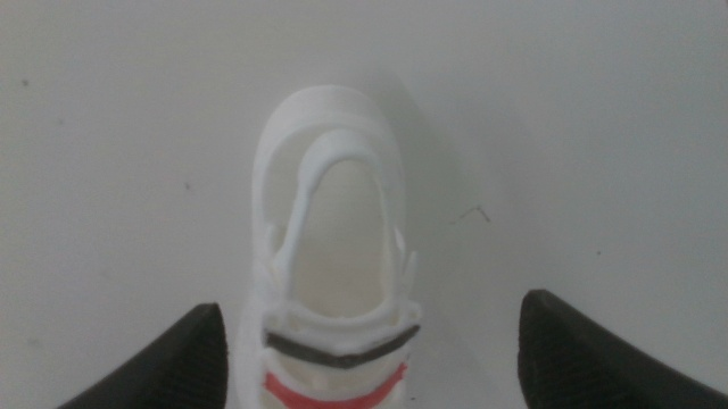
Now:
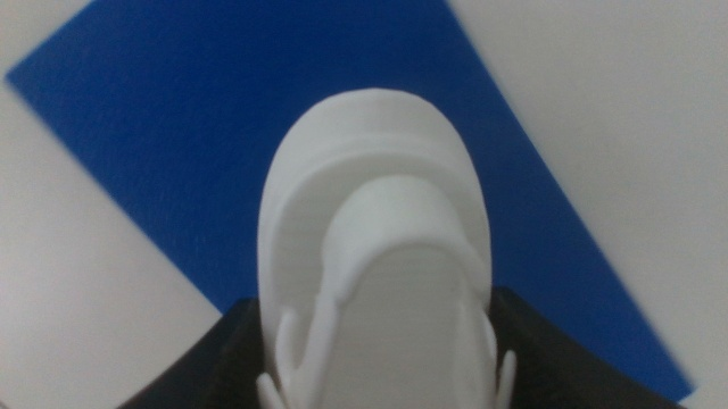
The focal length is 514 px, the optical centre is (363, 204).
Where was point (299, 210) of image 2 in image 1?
moved
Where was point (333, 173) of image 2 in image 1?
moved
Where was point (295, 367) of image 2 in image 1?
moved
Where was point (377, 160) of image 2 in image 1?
moved
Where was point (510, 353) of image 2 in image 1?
on the gripper
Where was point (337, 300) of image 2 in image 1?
moved
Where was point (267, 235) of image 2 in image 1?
moved
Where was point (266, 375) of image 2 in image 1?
on the gripper
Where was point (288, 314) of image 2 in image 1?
moved
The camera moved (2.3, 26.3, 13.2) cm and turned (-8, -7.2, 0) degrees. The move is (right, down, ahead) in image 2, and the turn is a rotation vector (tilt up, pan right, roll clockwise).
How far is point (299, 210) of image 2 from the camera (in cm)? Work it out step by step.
In image 1: it moved, so can't triangulate
Estimated depth ≈ 11.6 cm
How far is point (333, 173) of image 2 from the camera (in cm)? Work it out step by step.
In image 1: it moved, so can't triangulate
Estimated depth ≈ 11.4 cm
